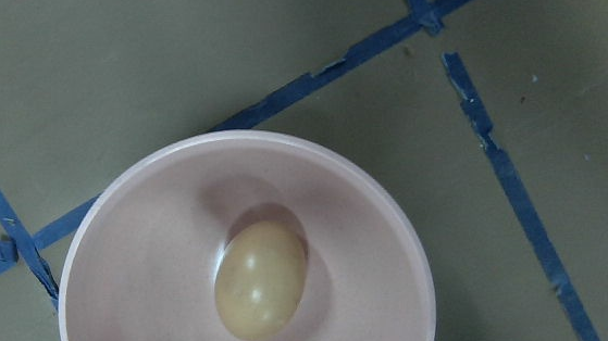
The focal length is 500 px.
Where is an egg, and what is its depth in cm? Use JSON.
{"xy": [261, 276], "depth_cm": 22.4}
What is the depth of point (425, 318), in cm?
19.8
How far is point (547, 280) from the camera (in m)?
0.261
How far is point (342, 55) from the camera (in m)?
0.249
